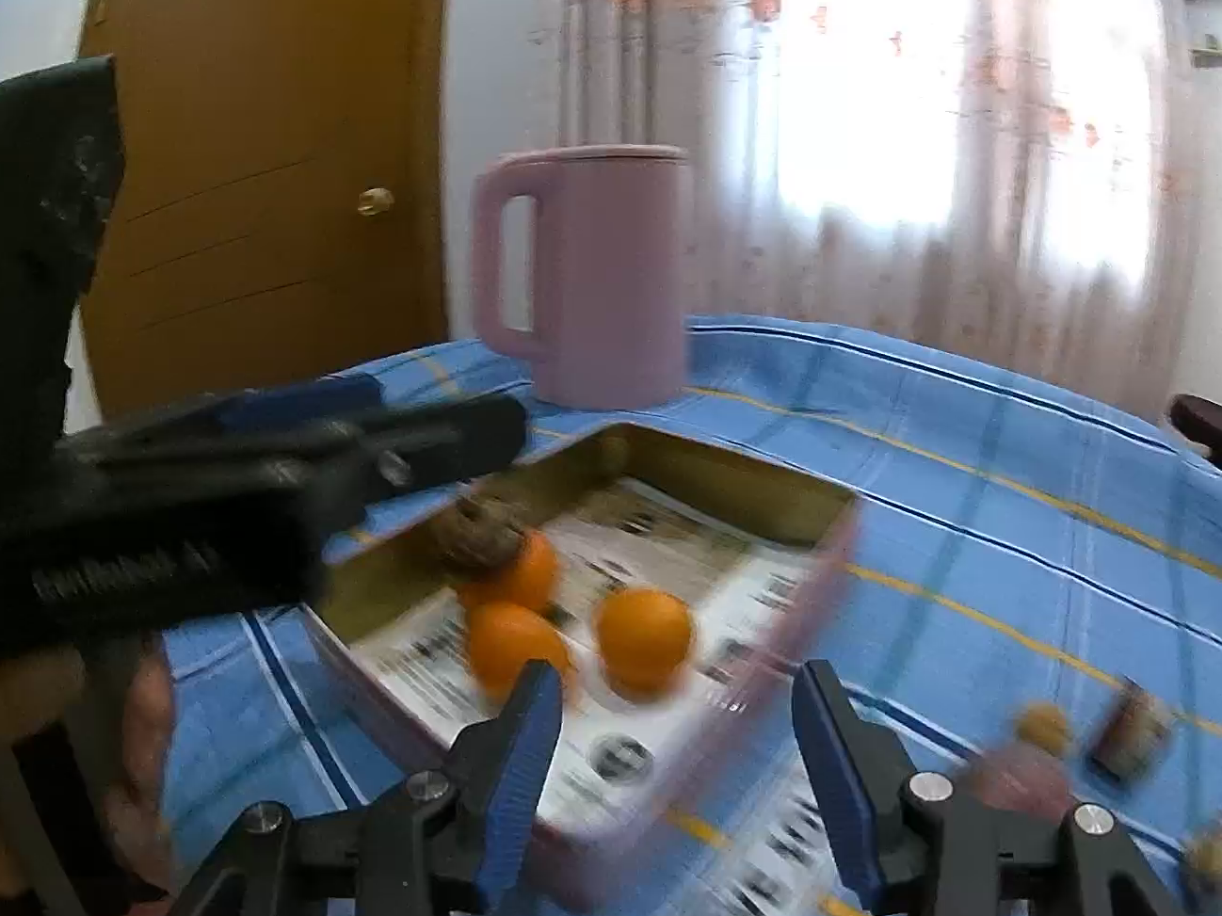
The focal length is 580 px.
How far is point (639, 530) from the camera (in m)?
0.301
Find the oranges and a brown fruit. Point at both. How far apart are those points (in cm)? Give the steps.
Oranges: pixel (642, 625), depth ≈ 19.7 cm
Brown fruit: pixel (478, 529), depth ≈ 20.1 cm
Difference across the image ≈ 6.8 cm
Depth difference = 20.1 - 19.7 = 0.4 cm
Straight-line distance = √(difference across the image² + depth difference²) = √(6.8² + 0.4²) = 6.8 cm
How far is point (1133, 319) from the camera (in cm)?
145.4
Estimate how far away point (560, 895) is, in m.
0.135
